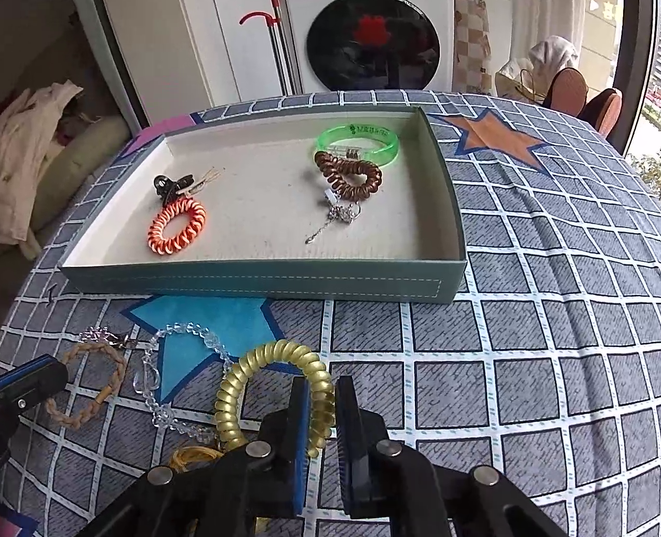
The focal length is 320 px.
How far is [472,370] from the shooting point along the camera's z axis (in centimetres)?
14.5

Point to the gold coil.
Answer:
[271, 363]

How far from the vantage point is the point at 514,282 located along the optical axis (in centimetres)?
18.0

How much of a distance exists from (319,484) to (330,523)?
0.065ft

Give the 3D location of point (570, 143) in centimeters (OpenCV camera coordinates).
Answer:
(31.7, -17.8, 31.1)

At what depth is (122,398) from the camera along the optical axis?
0.151 metres

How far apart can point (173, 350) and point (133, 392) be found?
38 mm

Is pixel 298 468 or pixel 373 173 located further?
pixel 373 173

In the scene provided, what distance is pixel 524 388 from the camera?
0.442ft

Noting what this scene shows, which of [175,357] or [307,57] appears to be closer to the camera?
[175,357]

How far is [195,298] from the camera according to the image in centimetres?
19.4

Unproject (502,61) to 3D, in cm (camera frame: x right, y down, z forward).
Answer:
(72.2, -90.0, 99.2)

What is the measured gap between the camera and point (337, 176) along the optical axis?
0.235m

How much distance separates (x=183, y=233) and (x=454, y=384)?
206 mm

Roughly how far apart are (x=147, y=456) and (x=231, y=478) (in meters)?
0.116

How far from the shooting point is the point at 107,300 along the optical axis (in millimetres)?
205

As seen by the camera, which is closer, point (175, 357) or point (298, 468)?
point (298, 468)

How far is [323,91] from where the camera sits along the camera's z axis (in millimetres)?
1141
